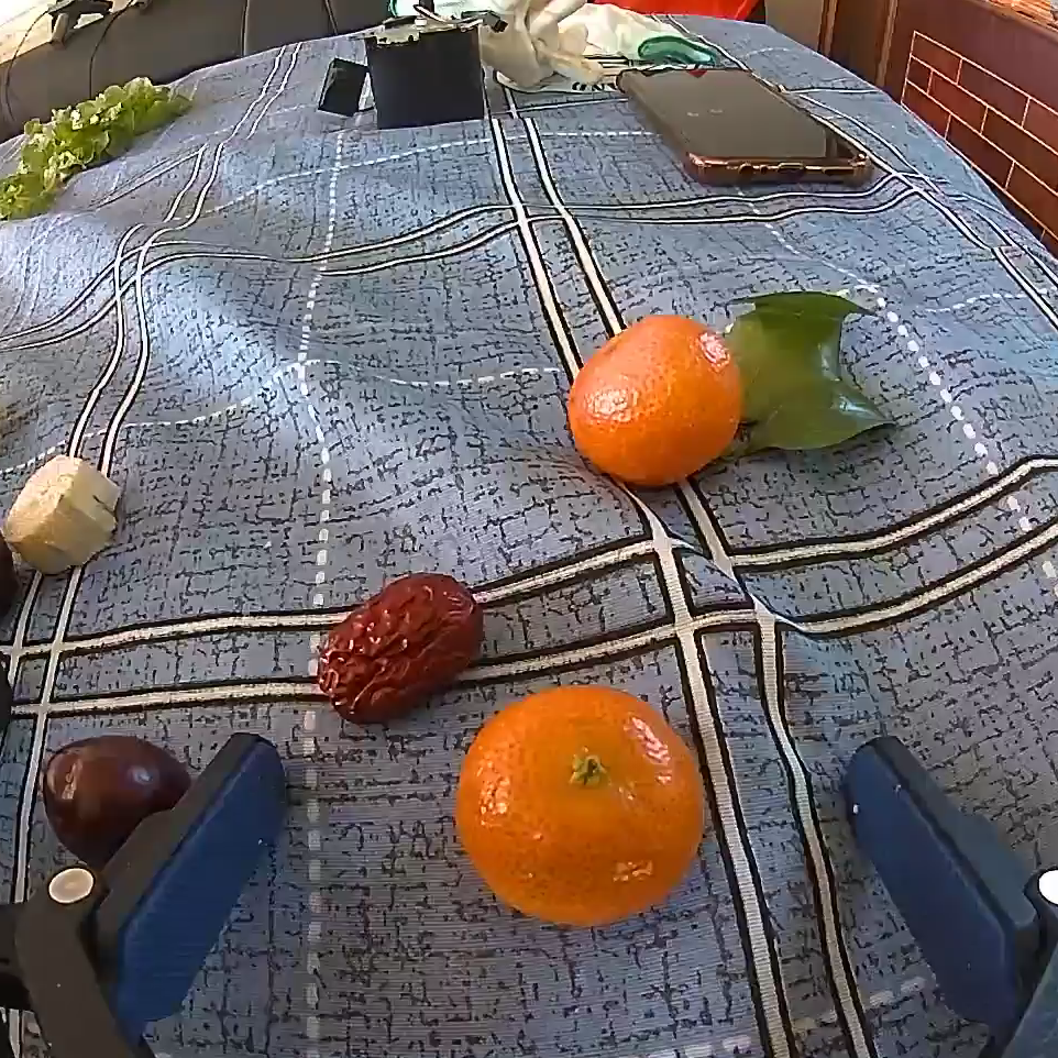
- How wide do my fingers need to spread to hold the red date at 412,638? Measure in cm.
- 1.9cm.
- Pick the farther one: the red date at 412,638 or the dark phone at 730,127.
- The dark phone.
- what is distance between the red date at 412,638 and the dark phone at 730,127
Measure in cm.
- 25.3cm.
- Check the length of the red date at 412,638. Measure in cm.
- 3.0cm.
